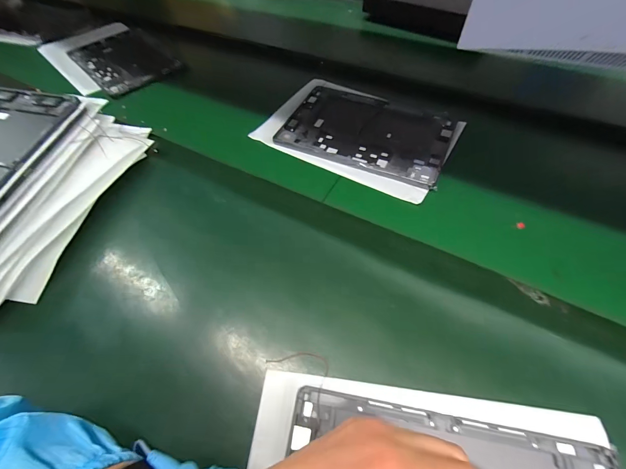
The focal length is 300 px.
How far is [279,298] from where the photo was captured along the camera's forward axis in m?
0.333

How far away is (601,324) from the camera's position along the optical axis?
0.286 meters

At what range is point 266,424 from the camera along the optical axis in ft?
0.853

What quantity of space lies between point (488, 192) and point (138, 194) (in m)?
0.478

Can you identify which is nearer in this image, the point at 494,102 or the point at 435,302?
the point at 435,302

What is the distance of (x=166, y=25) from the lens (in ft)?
2.359

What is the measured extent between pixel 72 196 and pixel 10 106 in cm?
18.4

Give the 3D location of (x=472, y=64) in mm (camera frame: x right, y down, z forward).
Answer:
(378, -401, 697)

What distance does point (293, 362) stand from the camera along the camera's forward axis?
290 mm

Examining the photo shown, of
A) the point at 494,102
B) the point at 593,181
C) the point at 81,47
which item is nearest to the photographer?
the point at 593,181

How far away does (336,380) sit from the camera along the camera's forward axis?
276 millimetres

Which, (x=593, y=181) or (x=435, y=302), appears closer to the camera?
(x=435, y=302)

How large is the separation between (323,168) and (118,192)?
0.286 meters

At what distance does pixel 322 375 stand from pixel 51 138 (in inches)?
17.10

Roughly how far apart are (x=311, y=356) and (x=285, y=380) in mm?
33

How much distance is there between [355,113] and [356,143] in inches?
2.89

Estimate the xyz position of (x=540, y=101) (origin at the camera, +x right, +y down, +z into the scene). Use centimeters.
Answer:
(51.8, -30.4, 67.2)

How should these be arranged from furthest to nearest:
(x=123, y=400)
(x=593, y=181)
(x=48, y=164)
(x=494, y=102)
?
(x=494, y=102), (x=593, y=181), (x=48, y=164), (x=123, y=400)

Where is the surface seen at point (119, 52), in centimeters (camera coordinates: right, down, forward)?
(-43.5, -41.0, 66.5)

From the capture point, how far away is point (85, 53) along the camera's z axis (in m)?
0.662

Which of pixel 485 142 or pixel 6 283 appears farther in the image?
pixel 485 142

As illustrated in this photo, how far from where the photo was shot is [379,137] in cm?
46.4

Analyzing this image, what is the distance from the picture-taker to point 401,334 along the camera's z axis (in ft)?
0.966
